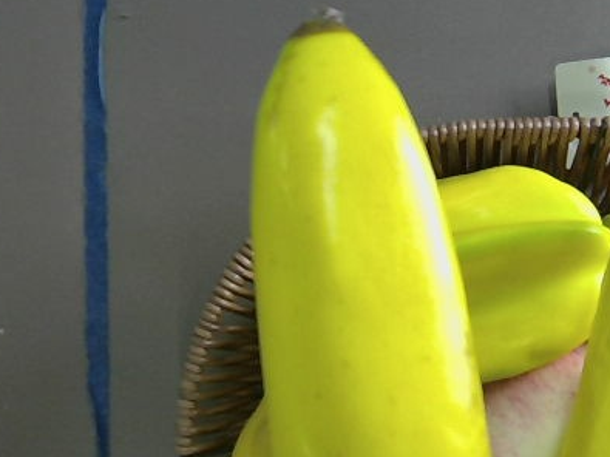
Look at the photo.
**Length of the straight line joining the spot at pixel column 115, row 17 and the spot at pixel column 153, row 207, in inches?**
3.2 inches

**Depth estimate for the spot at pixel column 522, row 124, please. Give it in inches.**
9.6 inches

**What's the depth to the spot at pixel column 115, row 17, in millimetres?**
297 millimetres

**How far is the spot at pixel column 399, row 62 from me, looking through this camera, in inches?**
11.5 inches

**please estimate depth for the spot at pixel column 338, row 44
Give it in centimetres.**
14.4 centimetres

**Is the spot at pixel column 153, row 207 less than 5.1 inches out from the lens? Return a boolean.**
false

